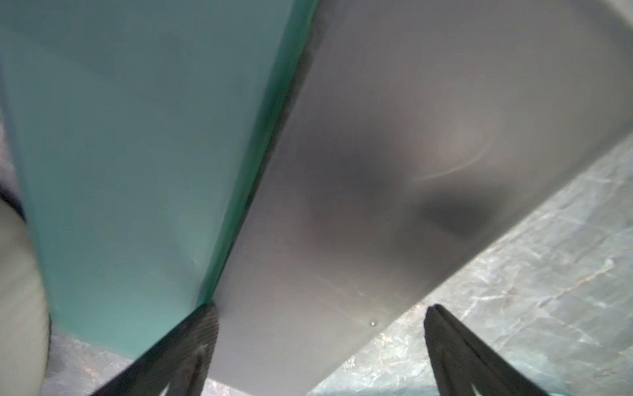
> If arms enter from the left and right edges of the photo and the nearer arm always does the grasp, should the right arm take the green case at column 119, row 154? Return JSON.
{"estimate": "no"}
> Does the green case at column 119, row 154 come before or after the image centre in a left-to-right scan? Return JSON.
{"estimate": "before"}
